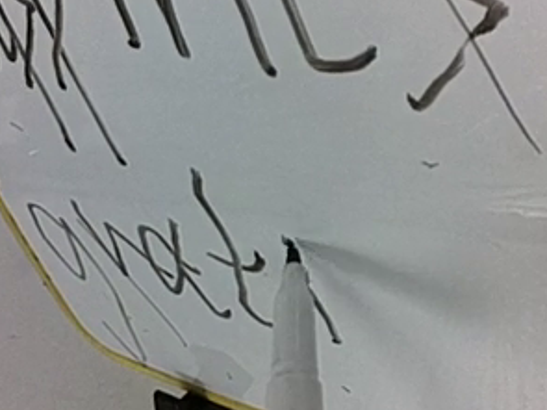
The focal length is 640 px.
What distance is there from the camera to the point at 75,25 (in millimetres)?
131

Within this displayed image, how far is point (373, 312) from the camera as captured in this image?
14.3 cm

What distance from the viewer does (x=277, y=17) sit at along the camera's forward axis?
0.336 ft

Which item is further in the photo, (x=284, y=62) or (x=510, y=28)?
(x=284, y=62)

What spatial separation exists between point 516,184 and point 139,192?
9.6 centimetres

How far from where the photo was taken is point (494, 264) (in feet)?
0.37

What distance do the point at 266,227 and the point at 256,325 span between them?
0.143ft

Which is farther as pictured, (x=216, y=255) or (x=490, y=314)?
(x=216, y=255)

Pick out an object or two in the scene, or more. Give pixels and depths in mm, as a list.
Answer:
- marker [292, 397]: 104 mm

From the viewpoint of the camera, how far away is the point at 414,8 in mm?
88

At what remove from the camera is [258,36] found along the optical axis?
0.351ft

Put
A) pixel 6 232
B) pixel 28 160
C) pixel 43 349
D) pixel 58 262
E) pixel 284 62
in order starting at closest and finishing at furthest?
pixel 284 62, pixel 28 160, pixel 58 262, pixel 43 349, pixel 6 232

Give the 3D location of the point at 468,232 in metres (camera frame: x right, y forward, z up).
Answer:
(0.035, 0.112, -0.005)

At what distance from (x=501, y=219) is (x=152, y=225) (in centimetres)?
9.5

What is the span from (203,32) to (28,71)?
2.47 inches

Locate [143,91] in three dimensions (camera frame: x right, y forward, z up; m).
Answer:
(-0.028, 0.133, 0.024)

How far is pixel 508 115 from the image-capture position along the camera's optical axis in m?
0.09

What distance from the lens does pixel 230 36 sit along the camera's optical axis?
0.362ft
